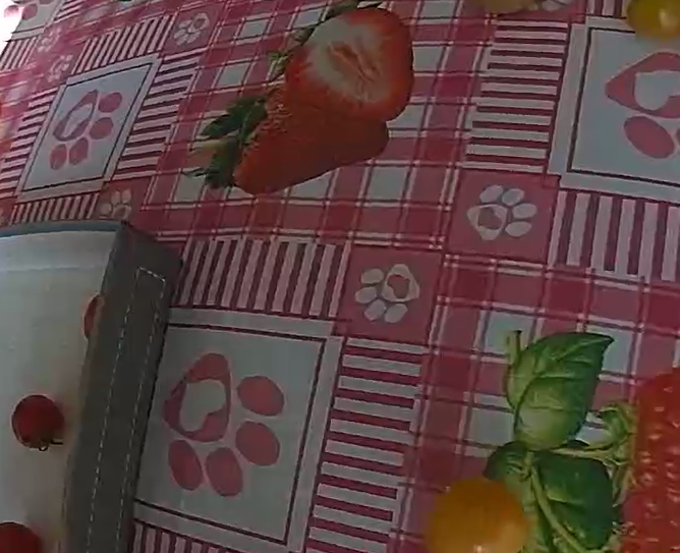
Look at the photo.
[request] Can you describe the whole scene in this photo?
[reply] A table is covered with a pink and white checked cloth printed with paw prints, strawberries and green leaves. A pale container with a grey stitched edge stands at the left, with small round red items in it. Small round yellow-orange items lie on the cloth near the edges of the view.
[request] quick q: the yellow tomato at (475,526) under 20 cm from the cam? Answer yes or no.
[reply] yes
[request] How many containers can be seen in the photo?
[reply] One
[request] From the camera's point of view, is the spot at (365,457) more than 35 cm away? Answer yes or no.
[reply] no
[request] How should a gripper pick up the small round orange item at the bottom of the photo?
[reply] Gently, from above, gripping opposite sides
